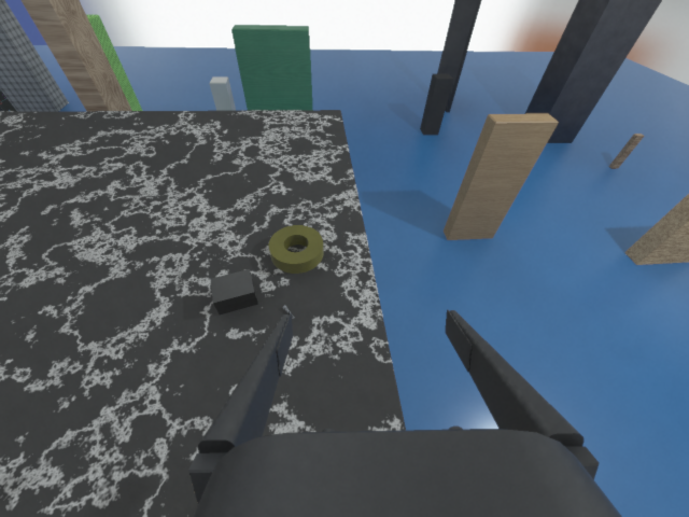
Depth of the surface at <455, 215> minus depth of the surface at <685, 476>? -> 562 millimeters
Figure out the depth difference between the surface at <590, 313> and the closer surface at <73, 11> -> 249 millimeters
i need the depth for the surface at <461, 399> -> 1091 millimeters
Estimate the camera's range to the block at <234, 292>. -> 328 millimeters
Is the surface at <224, 351> further back in the scene than the surface at <537, 361>? -> no
